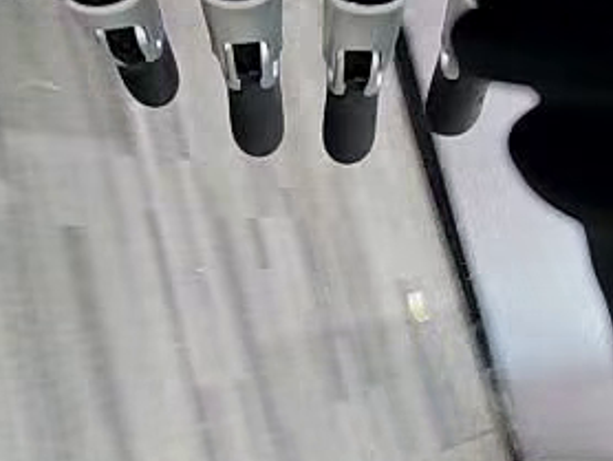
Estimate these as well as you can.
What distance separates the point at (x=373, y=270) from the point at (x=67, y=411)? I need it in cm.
Looks like 59.5 cm.

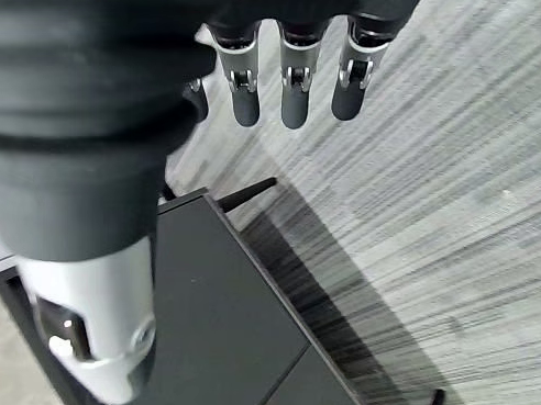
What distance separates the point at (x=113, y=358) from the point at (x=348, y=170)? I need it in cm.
Looks like 72.3 cm.

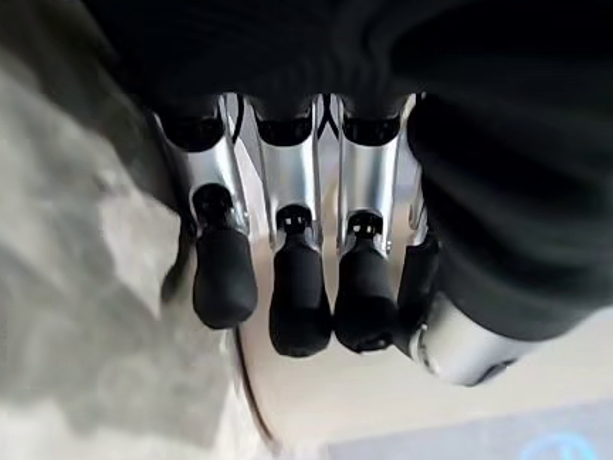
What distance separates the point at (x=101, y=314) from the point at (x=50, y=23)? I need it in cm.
Looks like 4.9 cm.

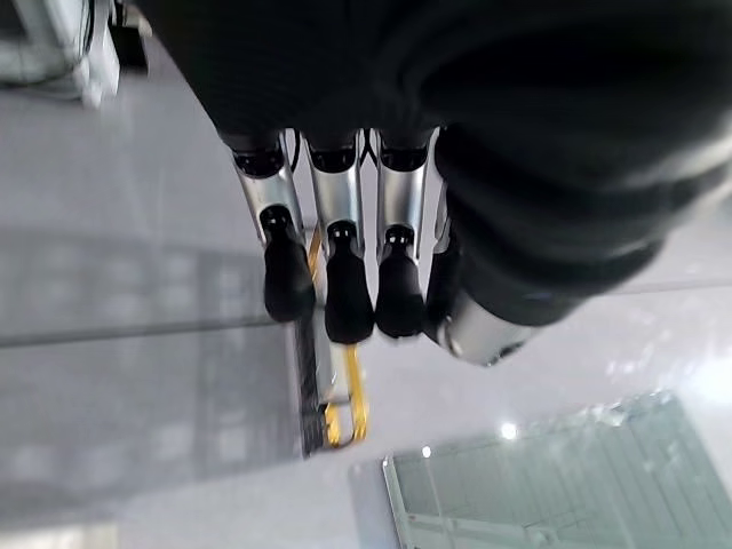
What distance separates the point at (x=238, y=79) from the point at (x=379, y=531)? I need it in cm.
Looks like 49.6 cm.

